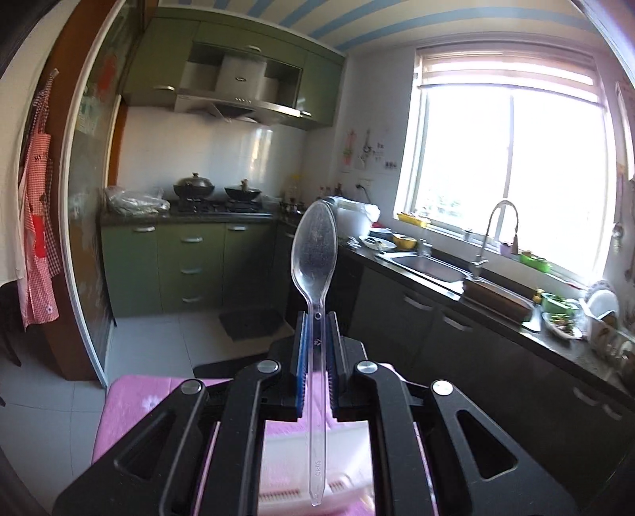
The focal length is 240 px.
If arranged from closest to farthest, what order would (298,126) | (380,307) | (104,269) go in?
(380,307), (104,269), (298,126)

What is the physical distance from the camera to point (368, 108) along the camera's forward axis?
1.66m

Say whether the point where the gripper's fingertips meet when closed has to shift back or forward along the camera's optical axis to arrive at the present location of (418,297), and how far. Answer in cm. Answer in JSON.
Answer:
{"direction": "forward", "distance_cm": 73.5}

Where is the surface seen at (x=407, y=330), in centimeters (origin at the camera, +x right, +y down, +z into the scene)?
(37.4, 28.5, 91.0)

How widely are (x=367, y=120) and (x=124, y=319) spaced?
93.86 inches

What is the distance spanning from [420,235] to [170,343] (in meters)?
1.76

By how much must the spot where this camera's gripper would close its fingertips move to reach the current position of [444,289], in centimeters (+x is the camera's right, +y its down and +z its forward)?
(48.6, 7.3, 68.8)

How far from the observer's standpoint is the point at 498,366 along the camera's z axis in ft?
1.91

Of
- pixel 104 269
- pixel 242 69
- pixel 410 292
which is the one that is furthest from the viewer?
pixel 242 69

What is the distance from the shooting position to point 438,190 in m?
1.42

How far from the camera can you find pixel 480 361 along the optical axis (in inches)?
25.19

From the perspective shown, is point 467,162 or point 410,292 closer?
point 410,292

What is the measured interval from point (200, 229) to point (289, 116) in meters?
1.08

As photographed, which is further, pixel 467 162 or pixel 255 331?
pixel 255 331

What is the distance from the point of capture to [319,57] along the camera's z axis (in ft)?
5.12

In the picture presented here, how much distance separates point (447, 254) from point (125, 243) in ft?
6.42

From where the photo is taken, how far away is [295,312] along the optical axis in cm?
166.7

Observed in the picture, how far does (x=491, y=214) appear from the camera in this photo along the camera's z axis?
918 mm

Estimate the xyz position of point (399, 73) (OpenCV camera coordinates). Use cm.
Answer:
(64.2, -141.8, 136.9)

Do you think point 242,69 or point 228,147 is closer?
point 242,69

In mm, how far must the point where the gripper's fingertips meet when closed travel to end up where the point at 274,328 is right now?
1717

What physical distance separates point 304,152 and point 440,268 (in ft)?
5.69

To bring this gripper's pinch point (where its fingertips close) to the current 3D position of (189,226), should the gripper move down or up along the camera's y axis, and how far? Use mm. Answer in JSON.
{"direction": "up", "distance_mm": 251}

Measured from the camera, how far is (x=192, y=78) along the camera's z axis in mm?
1394

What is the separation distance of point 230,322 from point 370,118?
1908 millimetres

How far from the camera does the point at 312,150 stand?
215.0cm

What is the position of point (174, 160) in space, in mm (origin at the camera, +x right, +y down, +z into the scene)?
(-1123, -797, 1604)
